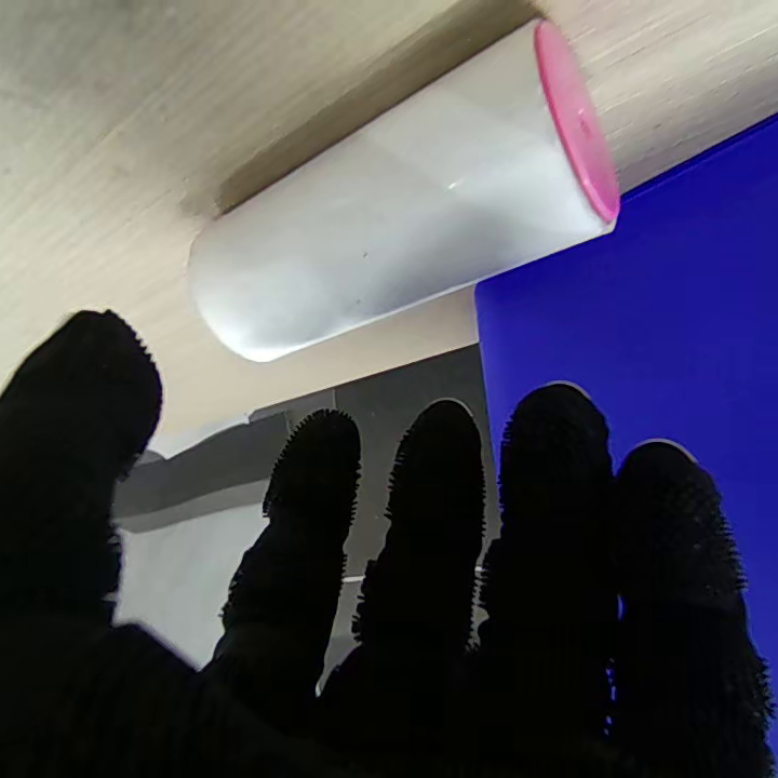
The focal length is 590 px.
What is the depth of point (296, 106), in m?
0.13
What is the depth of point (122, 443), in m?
0.08
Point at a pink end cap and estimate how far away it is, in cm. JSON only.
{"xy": [560, 74], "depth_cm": 11.1}
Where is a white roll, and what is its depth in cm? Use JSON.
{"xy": [464, 187], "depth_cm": 11.2}
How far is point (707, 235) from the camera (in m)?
0.18
